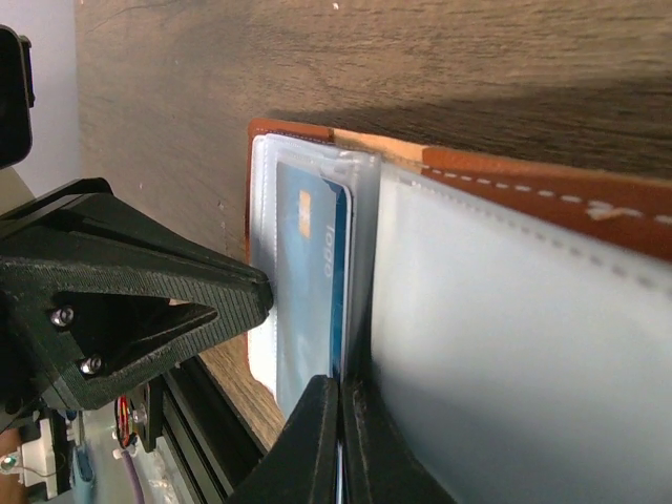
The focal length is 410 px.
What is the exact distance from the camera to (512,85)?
8.0cm

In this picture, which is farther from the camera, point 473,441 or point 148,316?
point 148,316

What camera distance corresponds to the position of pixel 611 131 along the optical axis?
6.7 centimetres

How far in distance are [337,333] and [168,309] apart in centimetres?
9.5

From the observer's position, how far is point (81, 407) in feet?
0.473

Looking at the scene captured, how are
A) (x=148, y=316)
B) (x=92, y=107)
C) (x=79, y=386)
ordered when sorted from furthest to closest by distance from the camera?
(x=92, y=107)
(x=148, y=316)
(x=79, y=386)

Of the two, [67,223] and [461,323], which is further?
[67,223]

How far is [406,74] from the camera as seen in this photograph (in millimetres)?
100

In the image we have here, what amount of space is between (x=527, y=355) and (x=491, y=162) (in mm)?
33

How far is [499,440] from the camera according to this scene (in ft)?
0.222

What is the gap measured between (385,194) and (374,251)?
0.013 metres

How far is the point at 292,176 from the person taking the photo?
0.360 ft

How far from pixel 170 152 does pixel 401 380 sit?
20.8 centimetres

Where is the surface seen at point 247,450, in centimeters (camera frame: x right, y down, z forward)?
(-4.4, 10.2, 20.9)

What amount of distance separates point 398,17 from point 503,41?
0.102 ft

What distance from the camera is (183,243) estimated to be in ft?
0.460

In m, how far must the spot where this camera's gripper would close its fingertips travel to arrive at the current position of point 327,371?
0.008

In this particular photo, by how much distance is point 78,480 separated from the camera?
0.640 metres

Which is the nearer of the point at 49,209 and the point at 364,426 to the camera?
the point at 364,426

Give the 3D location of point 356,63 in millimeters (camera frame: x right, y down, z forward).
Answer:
(6, -52, 113)

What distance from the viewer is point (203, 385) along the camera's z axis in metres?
0.248

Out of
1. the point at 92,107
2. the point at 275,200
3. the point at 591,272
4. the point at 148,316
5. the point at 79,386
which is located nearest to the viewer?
the point at 591,272

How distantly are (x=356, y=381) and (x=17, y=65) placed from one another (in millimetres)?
139

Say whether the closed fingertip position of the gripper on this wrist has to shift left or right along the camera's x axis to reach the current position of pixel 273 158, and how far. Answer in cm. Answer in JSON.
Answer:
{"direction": "left", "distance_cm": 1.9}

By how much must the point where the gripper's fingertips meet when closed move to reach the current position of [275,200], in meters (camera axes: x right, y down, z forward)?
(-0.019, -0.050, 0.024)

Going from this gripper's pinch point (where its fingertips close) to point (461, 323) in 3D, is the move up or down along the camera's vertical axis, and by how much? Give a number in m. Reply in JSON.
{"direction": "up", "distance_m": 0.022}

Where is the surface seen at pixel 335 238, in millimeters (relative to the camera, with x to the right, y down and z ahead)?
(0, -3, 93)
